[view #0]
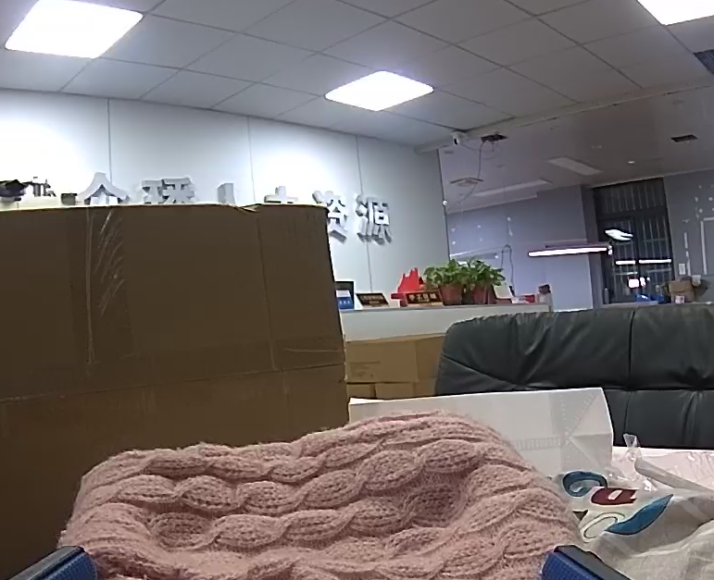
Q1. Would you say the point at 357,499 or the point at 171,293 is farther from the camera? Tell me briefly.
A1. It's the point at 171,293.

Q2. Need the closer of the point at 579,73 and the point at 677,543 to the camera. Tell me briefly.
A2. the point at 677,543

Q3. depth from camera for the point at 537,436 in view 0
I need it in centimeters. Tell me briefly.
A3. Its depth is about 66.0 centimeters.

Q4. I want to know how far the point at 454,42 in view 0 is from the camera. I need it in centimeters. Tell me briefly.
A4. 398.8 centimeters from the camera.

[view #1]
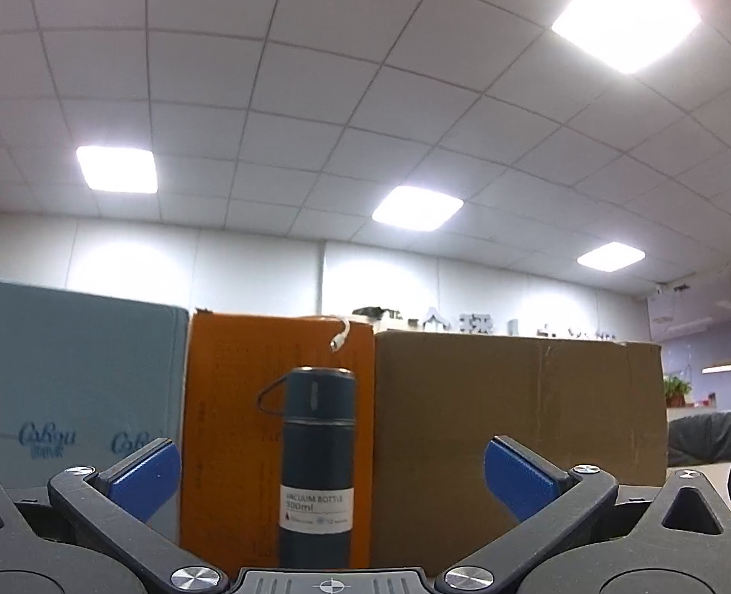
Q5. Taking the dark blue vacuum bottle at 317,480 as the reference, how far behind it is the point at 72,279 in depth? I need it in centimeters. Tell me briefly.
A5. 300.2 centimeters.

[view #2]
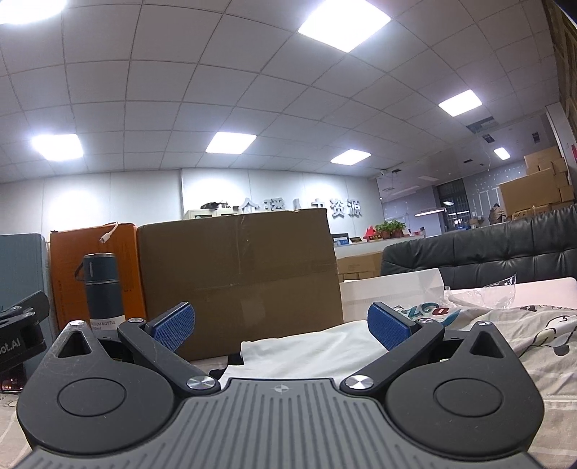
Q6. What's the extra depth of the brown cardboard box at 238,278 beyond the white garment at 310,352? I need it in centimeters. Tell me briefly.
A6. 18.9 centimeters more distance.

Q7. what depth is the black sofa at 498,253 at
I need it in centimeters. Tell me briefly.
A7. 113.6 centimeters or so.

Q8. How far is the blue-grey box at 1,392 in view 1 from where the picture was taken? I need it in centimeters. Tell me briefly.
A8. Close to 30.2 centimeters.

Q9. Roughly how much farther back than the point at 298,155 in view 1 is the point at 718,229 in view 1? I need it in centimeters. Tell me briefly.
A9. My estimate is 47.6 centimeters.

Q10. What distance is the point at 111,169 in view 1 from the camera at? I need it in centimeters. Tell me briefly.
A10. Approximately 285.5 centimeters.

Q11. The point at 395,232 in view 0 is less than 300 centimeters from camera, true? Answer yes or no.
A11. No

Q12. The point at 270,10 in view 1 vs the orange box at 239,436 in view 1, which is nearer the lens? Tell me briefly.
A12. The orange box at 239,436 in view 1 sits closer.

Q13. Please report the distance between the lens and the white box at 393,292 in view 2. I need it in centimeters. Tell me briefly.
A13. 61.8 centimeters.

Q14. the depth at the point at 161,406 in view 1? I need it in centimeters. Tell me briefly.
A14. 37.8 centimeters or so.

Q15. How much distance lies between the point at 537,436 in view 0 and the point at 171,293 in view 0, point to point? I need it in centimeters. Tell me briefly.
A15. About 37.7 centimeters.

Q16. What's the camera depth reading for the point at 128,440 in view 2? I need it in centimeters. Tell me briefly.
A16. Somewhere near 3.4 centimeters.

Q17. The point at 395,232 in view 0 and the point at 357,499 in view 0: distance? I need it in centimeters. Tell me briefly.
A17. Just about 543.7 centimeters.

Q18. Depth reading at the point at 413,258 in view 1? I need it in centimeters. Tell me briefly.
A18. About 447.6 centimeters.

